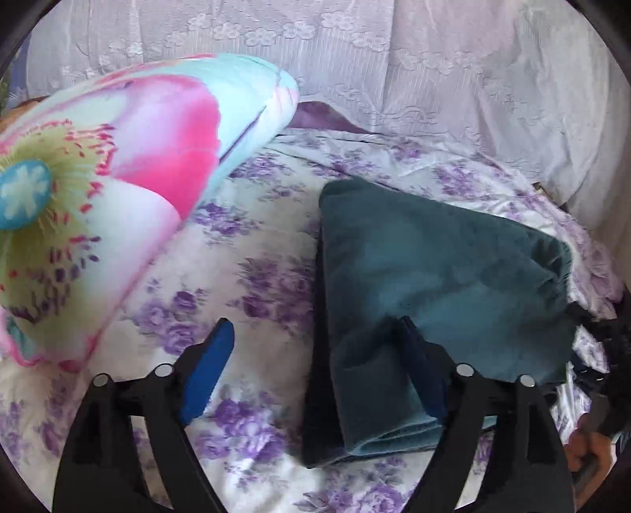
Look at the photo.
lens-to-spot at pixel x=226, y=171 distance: 7.9 inches.
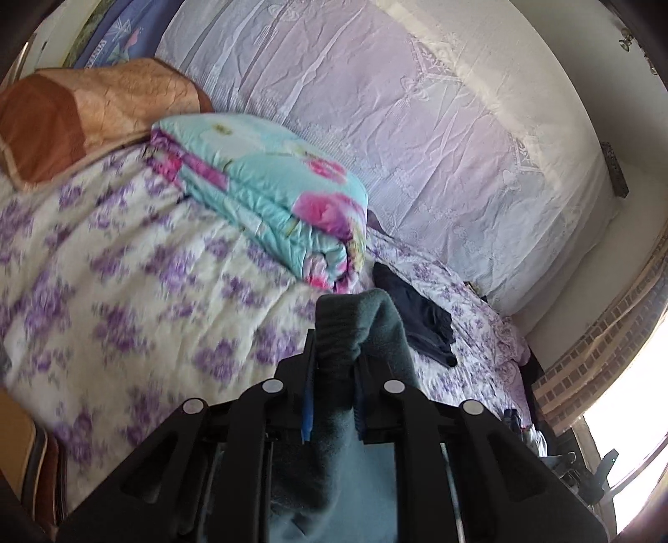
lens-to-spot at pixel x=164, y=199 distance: 11.9 inches.
